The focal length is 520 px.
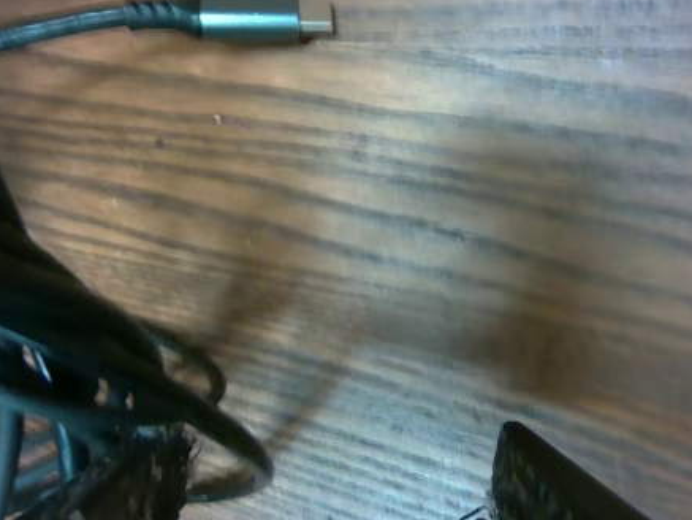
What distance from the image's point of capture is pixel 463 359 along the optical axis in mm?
116

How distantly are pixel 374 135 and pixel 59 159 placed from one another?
9.0 cm

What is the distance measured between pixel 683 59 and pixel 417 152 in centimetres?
5.3

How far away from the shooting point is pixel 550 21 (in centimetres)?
10.1

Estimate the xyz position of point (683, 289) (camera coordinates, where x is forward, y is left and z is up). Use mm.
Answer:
(101, -67, -6)

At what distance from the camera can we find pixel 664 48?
9.6 cm

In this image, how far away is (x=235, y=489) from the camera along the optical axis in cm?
13.9

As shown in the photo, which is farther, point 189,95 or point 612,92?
point 189,95

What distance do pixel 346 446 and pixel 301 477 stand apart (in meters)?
0.016

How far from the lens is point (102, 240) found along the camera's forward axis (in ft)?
0.464

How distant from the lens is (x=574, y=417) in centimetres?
11.1

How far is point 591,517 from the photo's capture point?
62mm

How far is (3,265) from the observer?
6.6 cm

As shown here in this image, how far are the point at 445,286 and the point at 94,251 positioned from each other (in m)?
0.097

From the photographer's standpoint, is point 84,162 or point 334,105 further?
point 84,162

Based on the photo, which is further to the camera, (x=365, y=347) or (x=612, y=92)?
(x=365, y=347)

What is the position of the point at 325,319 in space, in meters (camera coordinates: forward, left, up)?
(0.125, 0.005, -0.014)

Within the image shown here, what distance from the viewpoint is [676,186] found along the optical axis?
9.9cm

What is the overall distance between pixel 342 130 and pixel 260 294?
45mm

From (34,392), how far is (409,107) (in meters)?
0.087

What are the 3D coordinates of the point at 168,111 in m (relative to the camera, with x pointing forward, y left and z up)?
(0.130, 0.045, 0.038)
